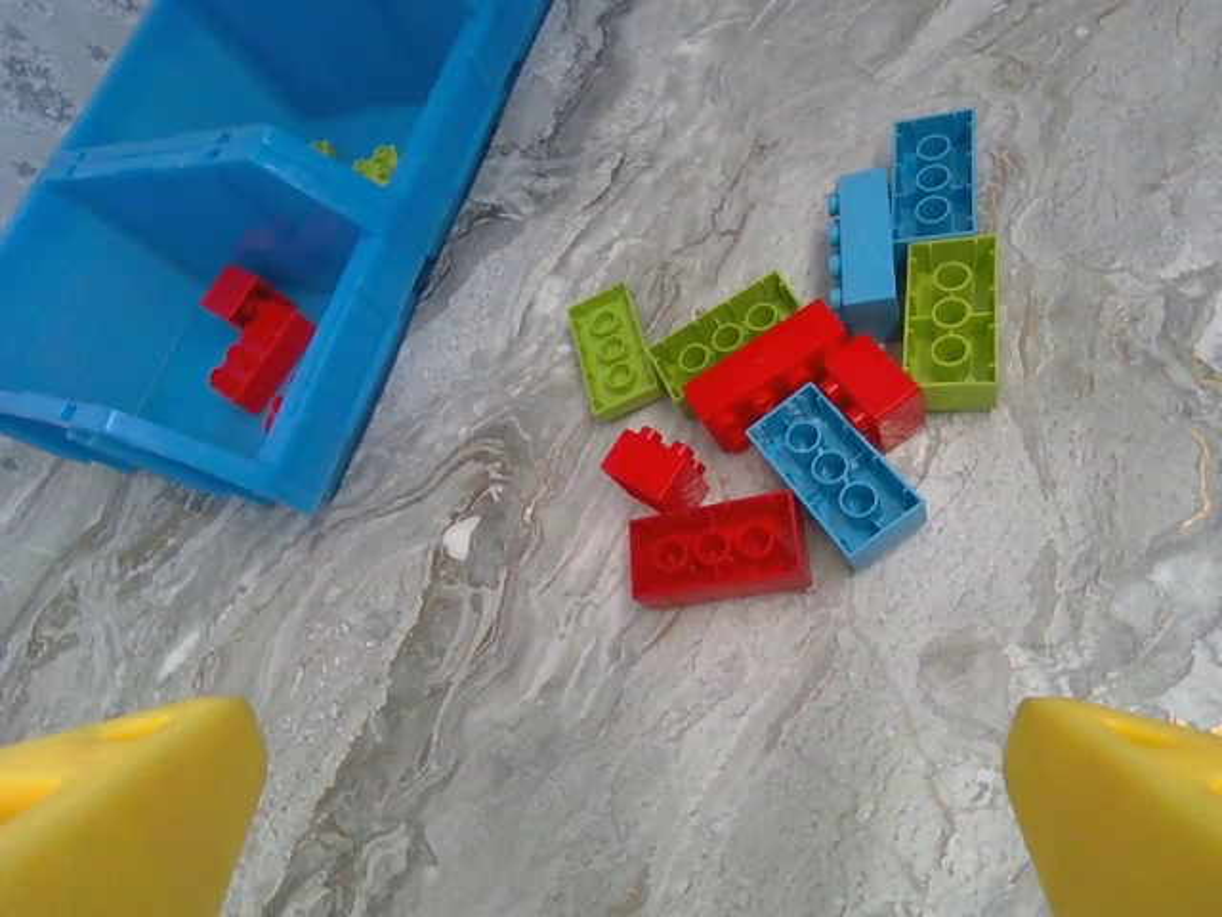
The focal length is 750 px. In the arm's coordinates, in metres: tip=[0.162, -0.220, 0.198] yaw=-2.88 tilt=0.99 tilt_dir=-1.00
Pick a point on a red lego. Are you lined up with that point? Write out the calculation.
Red lego: pixel (736, 549)
Where the gripper would land if lowered straight down: (868, 802)
Gap right in the picture: about -0.032 m
Gap up in the picture: about 0.084 m
Picture right, in the arm's axes = (cos(yaw), sin(yaw)) = (cos(-2.88), sin(-2.88)) = (-0.966, -0.259)
Picture up, in the arm's axes = (-sin(yaw), cos(yaw)) = (0.259, -0.966)
Move = gap right * picture right + gap up * picture up = -0.032 * (-0.966, -0.259) + 0.084 * (0.259, -0.966) = (0.053, -0.073) m
Target = tip + move = (0.162, -0.220) + (0.053, -0.073) = (0.215, -0.293) m
Distance to move = sqrt(0.053^2 + (-0.073)^2) = 0.090 m
Lined up (within 0.02 m)? 0.090 >= 0.02, so no
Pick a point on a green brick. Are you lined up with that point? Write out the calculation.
Green brick: pixel (951, 342)
Where the gripper would land if lowered straight down: (868, 802)
Gap right in the picture: about 0.054 m
Gap up in the picture: about 0.150 m
Picture right, in the arm's axes = (cos(yaw), sin(yaw)) = (cos(-2.88), sin(-2.88)) = (-0.966, -0.259)
Picture up, in the arm's axes = (-sin(yaw), cos(yaw)) = (0.259, -0.966)
Move = gap right * picture right + gap up * picture up = 0.054 * (-0.966, -0.259) + 0.150 * (0.259, -0.966) = (-0.013, -0.159) m
Target = tip + move = (0.162, -0.220) + (-0.013, -0.159) = (0.149, -0.379) m
Distance to move = sqrt((-0.013)^2 + (-0.159)^2) = 0.160 m
Lined up (within 0.02 m)? 0.160 >= 0.02, so no
